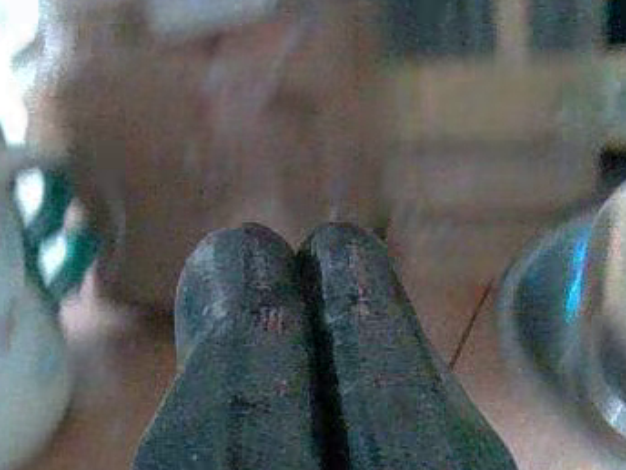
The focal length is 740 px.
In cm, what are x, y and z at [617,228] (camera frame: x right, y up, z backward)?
(7.5, 0.2, -18.6)

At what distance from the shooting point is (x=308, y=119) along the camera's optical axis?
247mm

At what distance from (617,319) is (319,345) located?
12.4 cm

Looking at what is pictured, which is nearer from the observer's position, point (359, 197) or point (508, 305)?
point (508, 305)

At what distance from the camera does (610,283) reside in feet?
0.590

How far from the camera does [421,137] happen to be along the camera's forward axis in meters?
0.282

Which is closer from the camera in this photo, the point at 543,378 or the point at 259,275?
the point at 259,275

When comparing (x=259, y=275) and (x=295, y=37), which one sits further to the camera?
(x=295, y=37)

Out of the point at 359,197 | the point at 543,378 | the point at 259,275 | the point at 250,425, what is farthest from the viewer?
the point at 359,197

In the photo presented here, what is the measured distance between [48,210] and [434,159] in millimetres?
149

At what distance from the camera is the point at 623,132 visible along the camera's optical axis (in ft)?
1.019

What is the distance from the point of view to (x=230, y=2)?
0.224m

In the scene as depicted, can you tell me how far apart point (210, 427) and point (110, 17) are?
196 mm

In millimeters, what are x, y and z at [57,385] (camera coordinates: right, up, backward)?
(-84, -49, -233)

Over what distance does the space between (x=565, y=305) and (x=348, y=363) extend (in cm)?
16.2

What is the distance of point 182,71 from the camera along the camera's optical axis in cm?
22.7

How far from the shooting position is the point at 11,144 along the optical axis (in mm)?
211

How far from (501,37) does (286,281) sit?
0.224 m

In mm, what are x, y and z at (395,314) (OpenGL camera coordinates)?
(8, -8, -75)

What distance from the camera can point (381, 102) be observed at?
27.2 cm

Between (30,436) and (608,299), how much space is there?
6.89 inches

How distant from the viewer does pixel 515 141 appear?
29.0 cm

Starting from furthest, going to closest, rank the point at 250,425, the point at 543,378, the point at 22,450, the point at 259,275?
the point at 22,450
the point at 543,378
the point at 259,275
the point at 250,425
